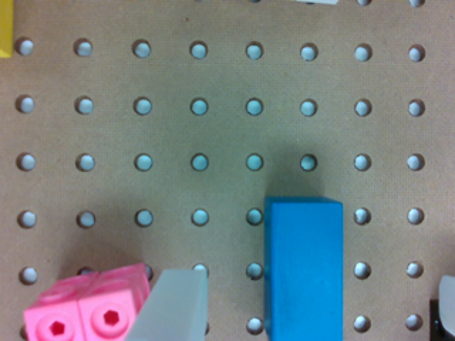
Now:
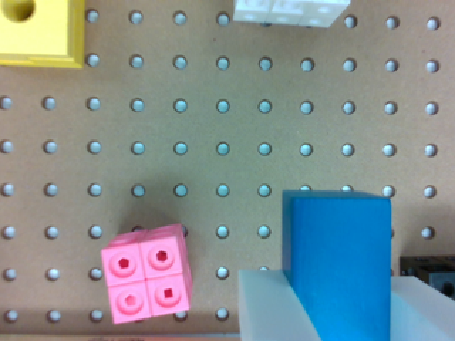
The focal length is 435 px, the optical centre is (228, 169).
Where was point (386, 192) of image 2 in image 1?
[411, 217]
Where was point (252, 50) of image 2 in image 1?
[236, 33]
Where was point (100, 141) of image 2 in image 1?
[34, 154]
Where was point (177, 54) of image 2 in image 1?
[137, 38]
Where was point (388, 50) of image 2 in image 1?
[412, 34]
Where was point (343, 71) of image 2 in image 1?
[355, 61]
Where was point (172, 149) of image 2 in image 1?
[132, 164]
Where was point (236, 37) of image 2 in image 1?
[216, 16]
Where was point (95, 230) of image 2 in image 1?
[29, 274]
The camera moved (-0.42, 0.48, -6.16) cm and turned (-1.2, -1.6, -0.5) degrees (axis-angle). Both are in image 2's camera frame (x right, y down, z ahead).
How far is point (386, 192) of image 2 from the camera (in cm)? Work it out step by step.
Match in image 1: (411, 217)
Lens distortion: small
Corrected for the turn = (411, 217) rotated by (1.2, 1.6, 0.5) degrees = (425, 210)
Disparity in x = 425 - 386 = 39 px
Pixels from centre = 425 - 228 = 197 px
Depth = (focal length · move right - pixels from centre · move ahead) / disparity = (435 · (-0.42) - 197 · (-6.16)) / 39 = (-182.7 - (-1213.52)) / 39 = 1030.82 / 39 = 26.4 cm
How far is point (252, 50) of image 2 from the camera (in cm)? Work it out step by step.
Match in image 1: (236, 33)
Lens distortion: small
Corrected for the turn = (236, 33) rotated by (1.2, 1.6, 0.5) degrees = (249, 23)
Disparity in y = 23 - 50 = -27 px
Pixels from centre = 23 - 169 = -146 px
Depth = (focal length · move down - pixels from centre · move ahead) / disparity = (435 · 0.48 - (-146) · (-6.16)) / (-27) = (208.8 - 899.36) / (-27) = -690.56 / (-27) = 25.6 cm
